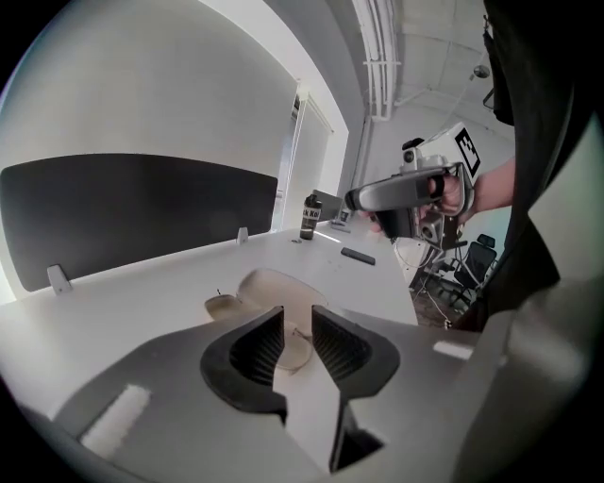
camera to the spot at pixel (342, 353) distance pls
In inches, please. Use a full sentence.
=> The spot at pixel (342, 353) is at a depth of 2.9 in.
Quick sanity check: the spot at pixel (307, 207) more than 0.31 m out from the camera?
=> yes
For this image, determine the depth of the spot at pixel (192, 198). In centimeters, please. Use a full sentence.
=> The distance from the camera to the spot at pixel (192, 198) is 29.9 cm.
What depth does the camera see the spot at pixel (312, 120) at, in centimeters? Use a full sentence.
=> The distance between the lens and the spot at pixel (312, 120) is 101.4 cm.
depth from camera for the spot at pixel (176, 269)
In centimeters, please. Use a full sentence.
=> The z-distance from the camera to the spot at pixel (176, 269) is 26.9 cm.
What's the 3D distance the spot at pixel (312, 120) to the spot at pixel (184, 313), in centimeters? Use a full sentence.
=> As the crow flies, the spot at pixel (312, 120) to the spot at pixel (184, 313) is 145.4 cm.
